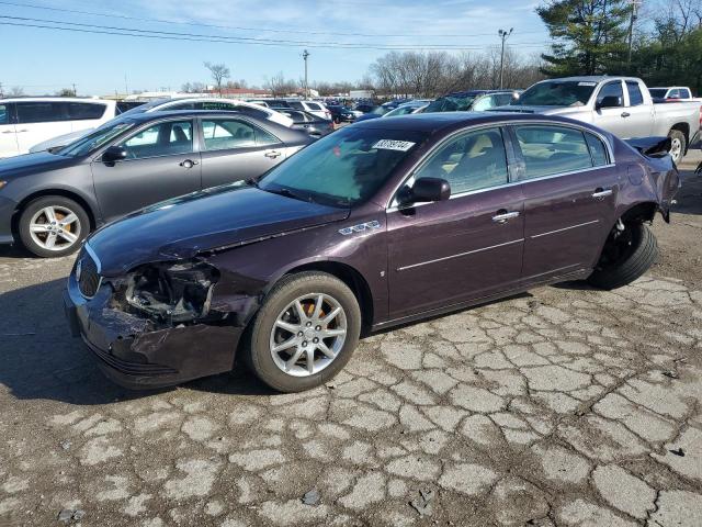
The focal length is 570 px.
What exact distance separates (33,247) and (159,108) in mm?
5527

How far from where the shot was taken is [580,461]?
9.13ft

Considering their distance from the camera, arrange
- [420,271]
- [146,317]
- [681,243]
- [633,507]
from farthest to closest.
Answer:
1. [681,243]
2. [420,271]
3. [146,317]
4. [633,507]

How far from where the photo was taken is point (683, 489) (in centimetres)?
259

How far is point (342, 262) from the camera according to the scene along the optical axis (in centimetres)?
344

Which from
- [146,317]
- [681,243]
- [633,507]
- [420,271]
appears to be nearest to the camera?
[633,507]

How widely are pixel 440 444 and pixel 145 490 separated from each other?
4.72 ft

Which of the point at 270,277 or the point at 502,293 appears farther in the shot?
the point at 502,293

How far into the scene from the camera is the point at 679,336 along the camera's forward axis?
416 cm

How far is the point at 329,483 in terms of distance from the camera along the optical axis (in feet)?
8.70

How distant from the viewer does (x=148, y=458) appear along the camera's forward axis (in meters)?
2.86

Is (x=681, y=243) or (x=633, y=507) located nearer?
(x=633, y=507)

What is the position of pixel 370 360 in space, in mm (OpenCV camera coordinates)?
(129, 655, 3855)

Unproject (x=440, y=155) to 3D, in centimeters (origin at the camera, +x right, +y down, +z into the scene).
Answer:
(61, -74, 392)

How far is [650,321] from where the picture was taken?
175 inches

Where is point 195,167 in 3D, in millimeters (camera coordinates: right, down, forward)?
(-1875, -1159, 6906)

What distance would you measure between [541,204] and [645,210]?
4.58 feet

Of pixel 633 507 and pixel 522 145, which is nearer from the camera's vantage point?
pixel 633 507

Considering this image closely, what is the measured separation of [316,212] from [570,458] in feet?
6.46

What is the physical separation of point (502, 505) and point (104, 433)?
207 cm

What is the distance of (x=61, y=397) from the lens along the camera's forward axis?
342cm

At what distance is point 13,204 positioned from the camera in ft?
20.2

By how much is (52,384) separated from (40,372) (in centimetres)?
22
